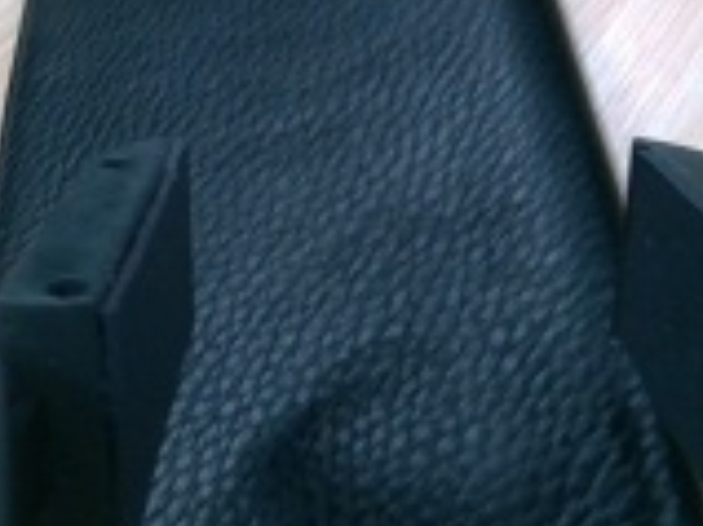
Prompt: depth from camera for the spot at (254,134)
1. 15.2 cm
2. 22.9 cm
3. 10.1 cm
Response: 1

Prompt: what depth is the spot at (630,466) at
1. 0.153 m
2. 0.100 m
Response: 2

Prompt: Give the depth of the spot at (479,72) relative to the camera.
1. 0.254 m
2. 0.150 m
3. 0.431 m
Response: 2

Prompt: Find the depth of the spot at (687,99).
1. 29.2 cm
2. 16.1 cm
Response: 2

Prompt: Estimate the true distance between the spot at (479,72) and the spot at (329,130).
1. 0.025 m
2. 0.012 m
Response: 1

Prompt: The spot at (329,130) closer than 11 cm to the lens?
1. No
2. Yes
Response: 1

